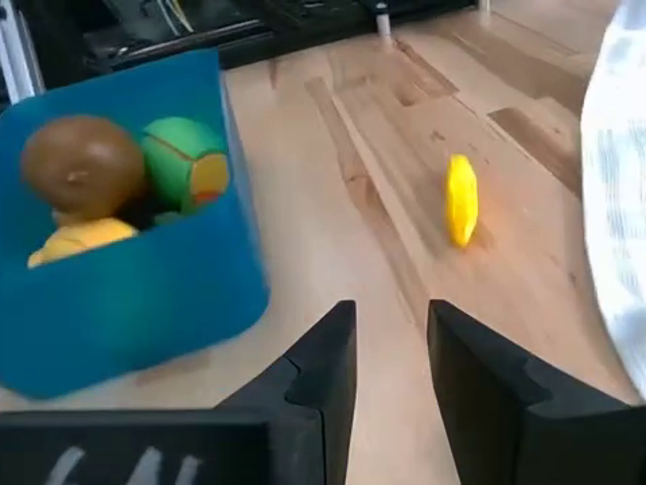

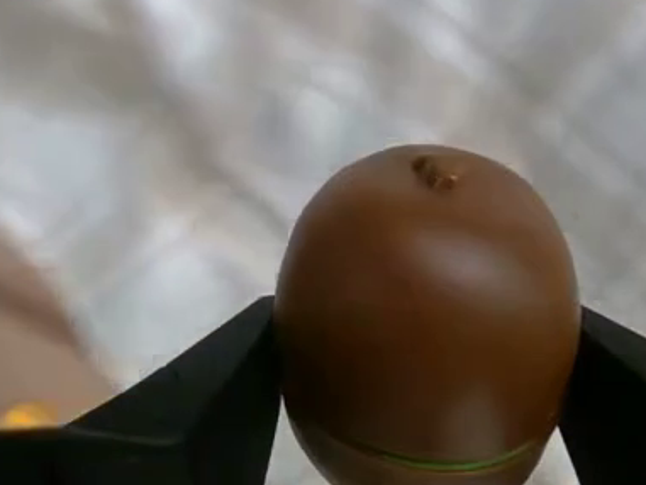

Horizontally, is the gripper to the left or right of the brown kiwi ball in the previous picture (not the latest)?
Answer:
Right.
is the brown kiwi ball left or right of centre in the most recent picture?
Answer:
Right.
